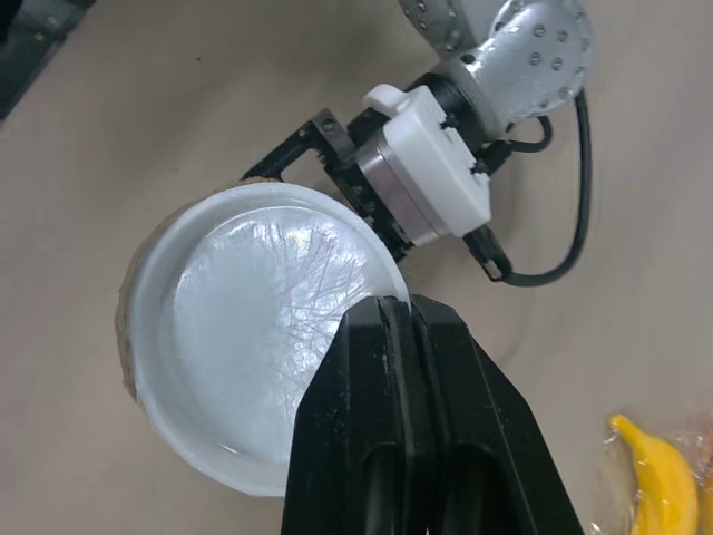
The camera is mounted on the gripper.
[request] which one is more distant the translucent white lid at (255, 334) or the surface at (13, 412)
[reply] The surface at (13, 412).
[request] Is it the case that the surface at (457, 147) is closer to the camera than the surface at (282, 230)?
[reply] No.
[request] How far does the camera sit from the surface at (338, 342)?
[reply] 0.074 metres.
